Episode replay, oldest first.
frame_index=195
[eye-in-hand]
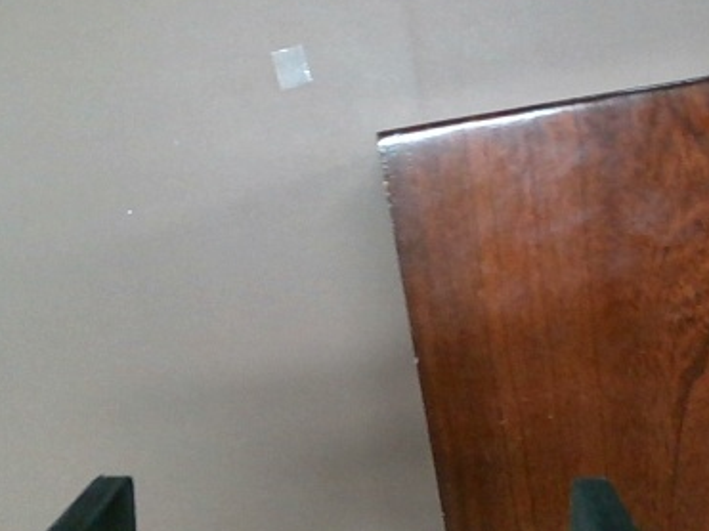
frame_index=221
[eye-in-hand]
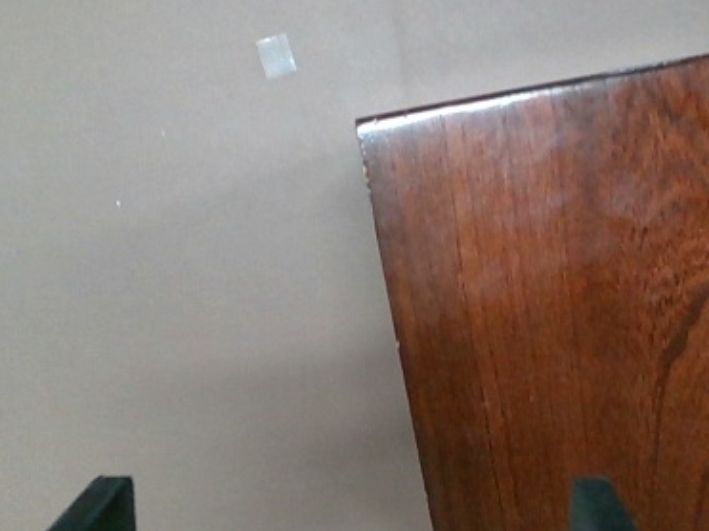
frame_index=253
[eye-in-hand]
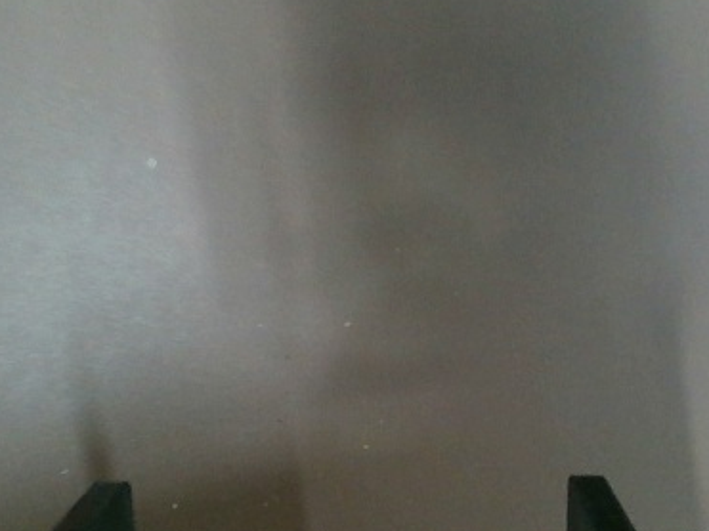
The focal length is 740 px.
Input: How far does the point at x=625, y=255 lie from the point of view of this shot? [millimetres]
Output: Approximately 336 mm.
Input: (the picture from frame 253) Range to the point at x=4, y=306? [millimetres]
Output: Approximately 300 mm.
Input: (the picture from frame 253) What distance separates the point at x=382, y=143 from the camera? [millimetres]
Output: Approximately 312 mm.
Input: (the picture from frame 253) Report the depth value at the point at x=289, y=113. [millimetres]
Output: Approximately 305 mm.
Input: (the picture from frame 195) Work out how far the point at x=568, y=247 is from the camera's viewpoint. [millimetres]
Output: Approximately 355 mm.
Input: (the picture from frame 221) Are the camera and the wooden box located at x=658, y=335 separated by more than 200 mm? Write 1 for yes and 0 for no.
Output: 1
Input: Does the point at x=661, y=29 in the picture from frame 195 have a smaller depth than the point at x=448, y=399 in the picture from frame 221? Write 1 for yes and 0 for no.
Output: 0
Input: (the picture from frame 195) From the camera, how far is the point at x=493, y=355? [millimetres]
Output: Approximately 363 mm.
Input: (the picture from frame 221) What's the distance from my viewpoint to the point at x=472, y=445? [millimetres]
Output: Approximately 374 mm.
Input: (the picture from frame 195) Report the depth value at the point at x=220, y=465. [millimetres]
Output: Approximately 595 mm.
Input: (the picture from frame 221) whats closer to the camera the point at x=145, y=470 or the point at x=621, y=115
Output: The point at x=621, y=115.
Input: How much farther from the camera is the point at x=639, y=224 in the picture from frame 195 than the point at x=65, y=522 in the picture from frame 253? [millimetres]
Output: 215 mm.
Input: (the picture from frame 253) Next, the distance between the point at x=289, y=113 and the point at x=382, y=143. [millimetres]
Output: Approximately 41 mm.
